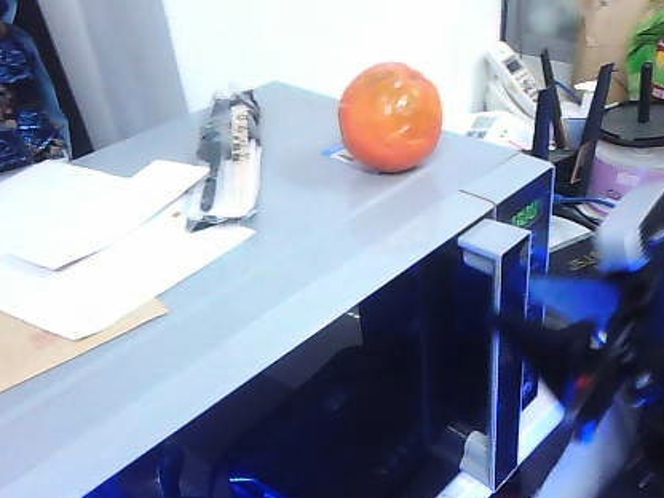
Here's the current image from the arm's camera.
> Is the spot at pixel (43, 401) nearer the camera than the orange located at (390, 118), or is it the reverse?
the spot at pixel (43, 401)
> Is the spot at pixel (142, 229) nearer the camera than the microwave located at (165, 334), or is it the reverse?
the microwave located at (165, 334)
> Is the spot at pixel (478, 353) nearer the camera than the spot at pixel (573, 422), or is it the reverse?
the spot at pixel (573, 422)
